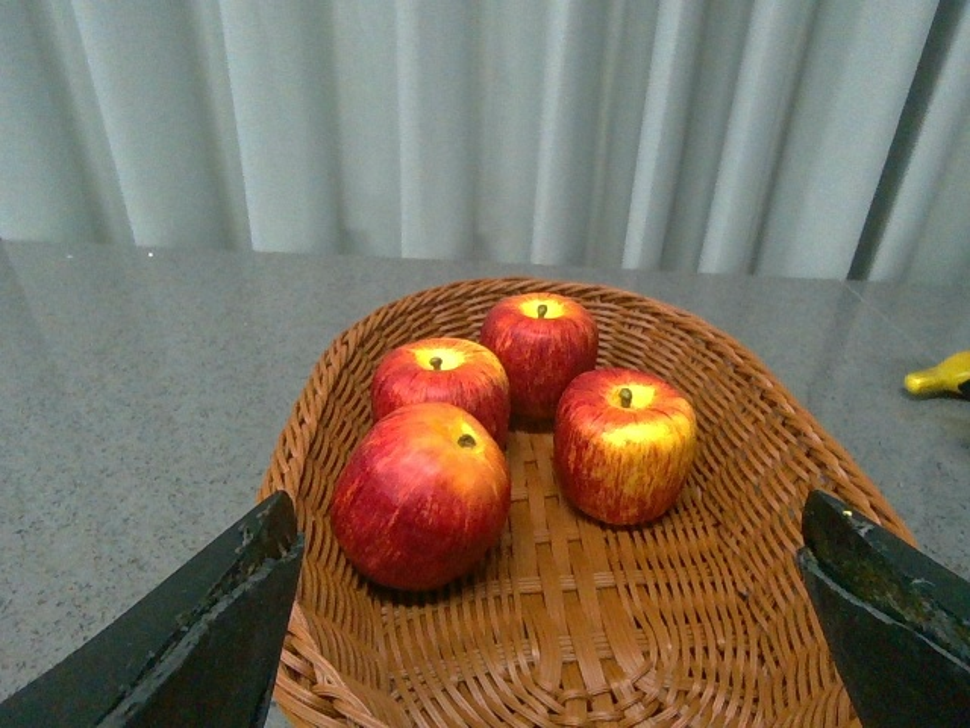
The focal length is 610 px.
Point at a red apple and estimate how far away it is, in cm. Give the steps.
Pixel: (456, 372)
Edge pixels: (377, 370), (509, 398)
Span in the image = sqrt((509 - 377)^2 + (398 - 370)^2) = 135 px
Real span ≈ 6.8 cm
Distance = focal length * real span / span in the image = 610 * 6.8 / 135 = 30.7 cm
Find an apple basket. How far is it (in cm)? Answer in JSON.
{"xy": [675, 621], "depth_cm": 25.0}
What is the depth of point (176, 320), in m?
0.509
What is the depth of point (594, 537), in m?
0.291
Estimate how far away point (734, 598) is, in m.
0.261
